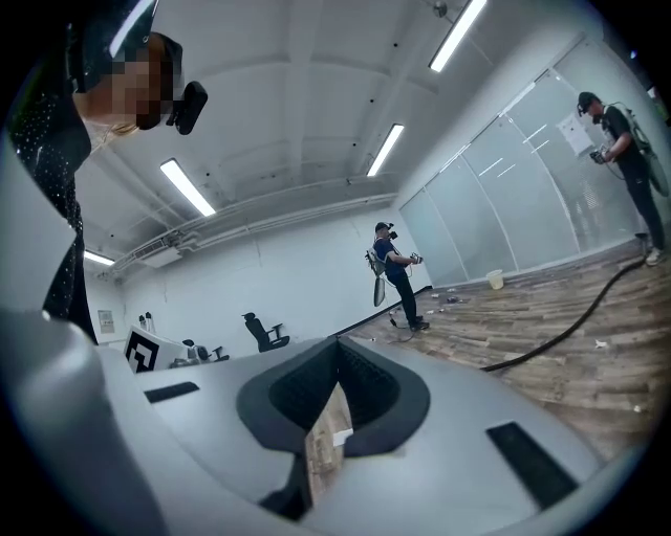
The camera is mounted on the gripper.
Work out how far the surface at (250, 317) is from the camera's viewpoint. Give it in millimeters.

The surface at (250, 317) sits about 2933 millimeters away.

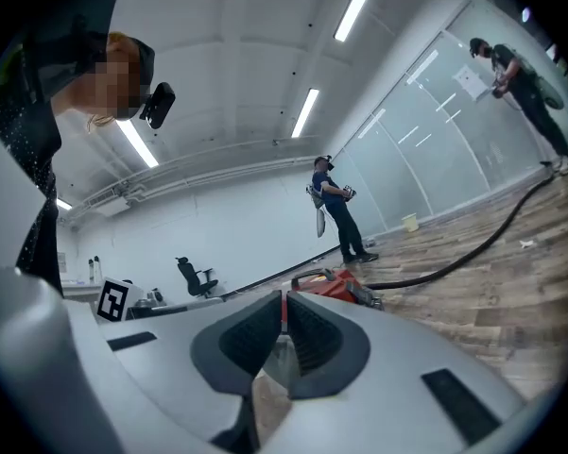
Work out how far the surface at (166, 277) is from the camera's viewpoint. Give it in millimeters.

The surface at (166, 277) sits about 2711 millimeters away.

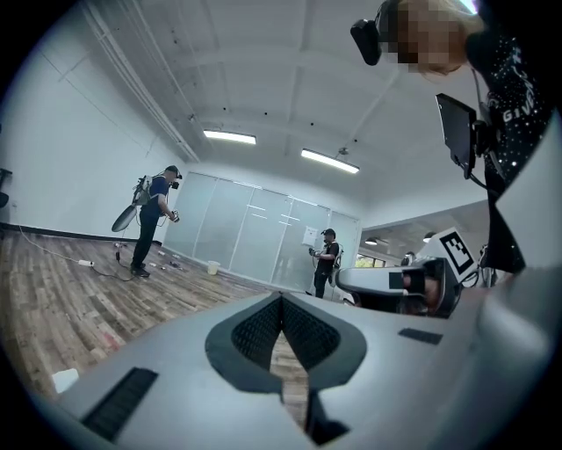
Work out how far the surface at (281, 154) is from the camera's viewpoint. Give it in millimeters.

The surface at (281, 154) sits about 3708 millimeters away.

